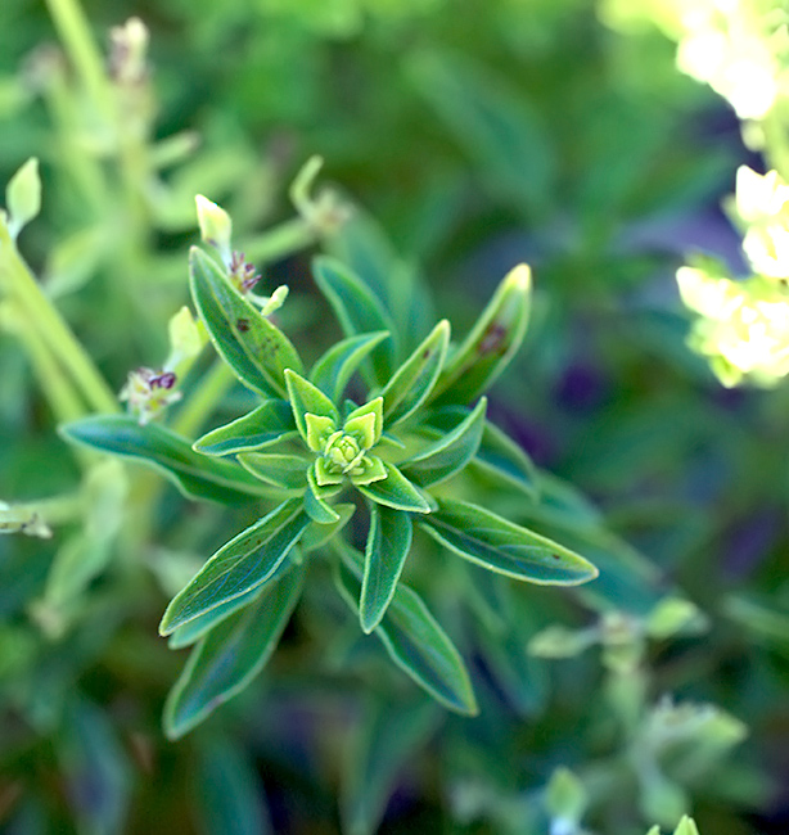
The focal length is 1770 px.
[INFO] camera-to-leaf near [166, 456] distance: 19.9 cm
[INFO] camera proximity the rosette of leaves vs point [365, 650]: the rosette of leaves
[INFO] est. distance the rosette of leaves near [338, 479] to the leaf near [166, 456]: 2.5 cm
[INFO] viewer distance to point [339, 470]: 18.3 cm
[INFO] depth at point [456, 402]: 20.1 cm
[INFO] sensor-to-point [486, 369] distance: 19.9 cm
